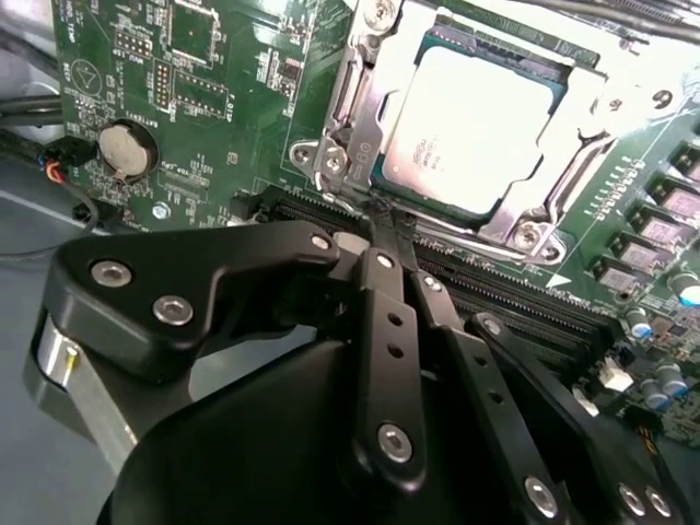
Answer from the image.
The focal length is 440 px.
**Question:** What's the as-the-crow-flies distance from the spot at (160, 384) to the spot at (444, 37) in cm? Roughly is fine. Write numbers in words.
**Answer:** Eleven centimetres

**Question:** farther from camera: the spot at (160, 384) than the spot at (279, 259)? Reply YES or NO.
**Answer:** NO

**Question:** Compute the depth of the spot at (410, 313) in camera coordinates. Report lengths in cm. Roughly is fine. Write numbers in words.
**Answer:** Ten centimetres

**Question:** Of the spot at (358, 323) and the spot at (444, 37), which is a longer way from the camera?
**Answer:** The spot at (444, 37)

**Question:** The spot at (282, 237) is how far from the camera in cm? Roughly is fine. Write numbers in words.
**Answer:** Eleven centimetres

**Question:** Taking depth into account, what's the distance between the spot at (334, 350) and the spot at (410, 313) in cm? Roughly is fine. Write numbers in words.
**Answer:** Two centimetres

